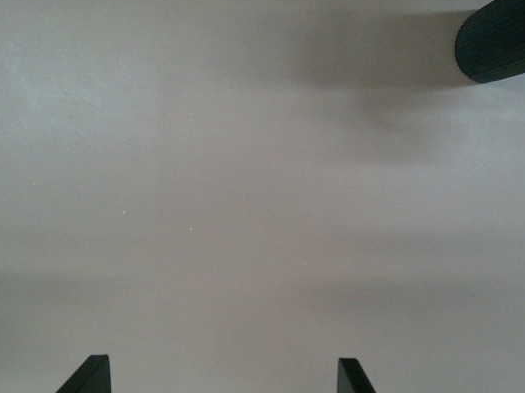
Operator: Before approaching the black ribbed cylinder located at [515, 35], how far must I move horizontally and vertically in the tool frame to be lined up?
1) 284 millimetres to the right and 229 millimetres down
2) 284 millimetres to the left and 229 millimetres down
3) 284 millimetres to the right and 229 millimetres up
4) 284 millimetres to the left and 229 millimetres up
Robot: 3) 284 millimetres to the right and 229 millimetres up
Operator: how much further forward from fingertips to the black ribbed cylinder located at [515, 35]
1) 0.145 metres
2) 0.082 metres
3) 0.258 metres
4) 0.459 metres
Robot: 3) 0.258 metres
